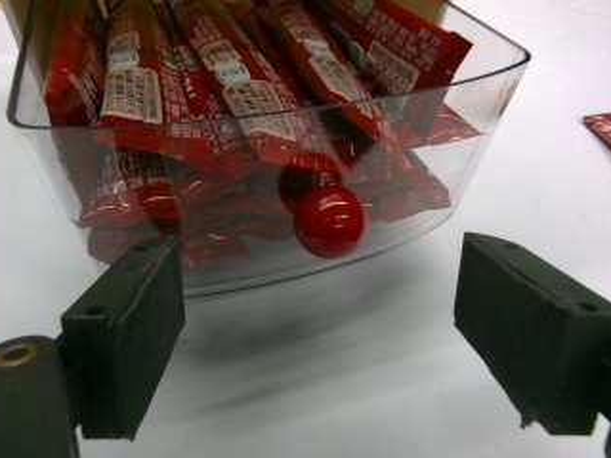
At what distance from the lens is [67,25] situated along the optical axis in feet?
0.38

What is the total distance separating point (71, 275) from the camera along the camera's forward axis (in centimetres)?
14.7

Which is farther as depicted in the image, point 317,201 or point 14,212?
point 14,212

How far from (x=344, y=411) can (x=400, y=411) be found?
17mm

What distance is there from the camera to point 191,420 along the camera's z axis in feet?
0.39

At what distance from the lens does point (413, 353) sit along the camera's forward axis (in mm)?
139

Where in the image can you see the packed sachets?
(254, 79)

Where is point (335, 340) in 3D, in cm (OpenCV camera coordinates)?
(1.0, 3.7, 14.0)

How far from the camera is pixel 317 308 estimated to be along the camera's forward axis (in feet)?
0.48

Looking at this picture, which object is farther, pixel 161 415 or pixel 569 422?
pixel 161 415

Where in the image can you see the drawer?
[266, 241]

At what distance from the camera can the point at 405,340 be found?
142 mm

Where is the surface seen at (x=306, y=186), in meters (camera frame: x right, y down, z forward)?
(0.000, -0.011, 0.108)

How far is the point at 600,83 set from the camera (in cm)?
27.6

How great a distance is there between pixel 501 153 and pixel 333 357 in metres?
0.15

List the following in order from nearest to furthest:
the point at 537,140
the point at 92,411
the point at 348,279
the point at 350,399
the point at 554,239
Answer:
the point at 92,411 < the point at 350,399 < the point at 348,279 < the point at 554,239 < the point at 537,140

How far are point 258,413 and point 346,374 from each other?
3.0 cm

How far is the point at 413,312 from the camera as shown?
0.15 m

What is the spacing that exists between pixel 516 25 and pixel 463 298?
32.1 cm
